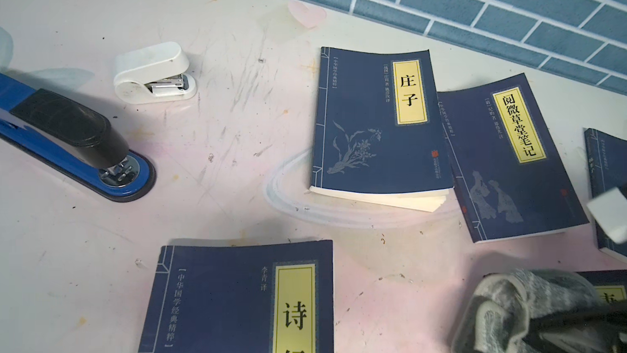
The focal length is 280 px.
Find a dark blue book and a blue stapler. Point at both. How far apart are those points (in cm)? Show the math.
Dark blue book: pixel (240, 306), depth ~ 19.6 cm
Blue stapler: pixel (65, 134), depth ~ 17.9 cm
Offset across the image ~ 15.2 cm
Depth offset = 19.6 - 17.9 = 1.7 cm
Distance = sqrt(offset across the image**2 + depth offset**2) = sqrt(15.2**2 + 1.7**2) = 15.3 cm
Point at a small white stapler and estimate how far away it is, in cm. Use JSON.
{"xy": [151, 79], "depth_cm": 24.6}
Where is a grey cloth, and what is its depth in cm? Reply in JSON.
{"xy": [513, 298], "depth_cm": 23.1}
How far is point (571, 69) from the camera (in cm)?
47.5
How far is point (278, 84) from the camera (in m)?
0.31
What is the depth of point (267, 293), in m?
0.20
